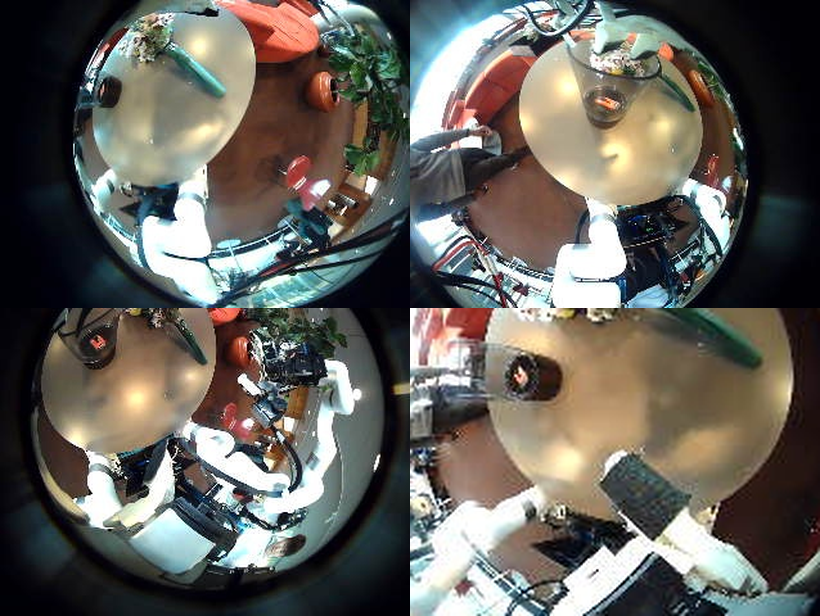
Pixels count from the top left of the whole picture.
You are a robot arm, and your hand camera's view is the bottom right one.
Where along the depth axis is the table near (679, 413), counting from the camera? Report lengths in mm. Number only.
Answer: 314
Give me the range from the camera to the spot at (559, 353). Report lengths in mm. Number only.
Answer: 345
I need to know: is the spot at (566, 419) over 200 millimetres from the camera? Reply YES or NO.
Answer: YES
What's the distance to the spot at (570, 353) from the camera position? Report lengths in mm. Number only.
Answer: 337
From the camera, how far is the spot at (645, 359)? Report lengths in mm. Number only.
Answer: 301
